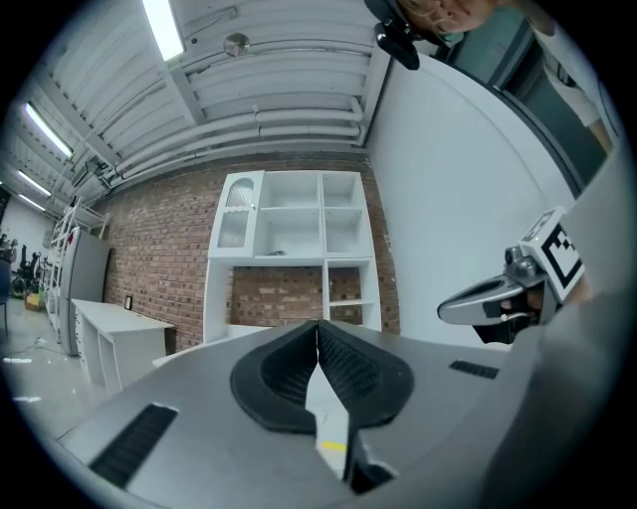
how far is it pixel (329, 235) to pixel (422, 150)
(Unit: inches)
Roughly 34.9 inches in a straight line.
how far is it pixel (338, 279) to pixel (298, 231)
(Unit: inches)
Roughly 19.3 inches in a straight line.
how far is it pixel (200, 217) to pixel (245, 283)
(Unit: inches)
Roughly 32.3 inches in a straight line.
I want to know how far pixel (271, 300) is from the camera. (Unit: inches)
I'd estimate 41.6 inches.
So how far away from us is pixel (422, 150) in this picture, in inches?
29.4 inches.
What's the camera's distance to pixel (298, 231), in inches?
The camera is 45.1 inches from pixel (298, 231).
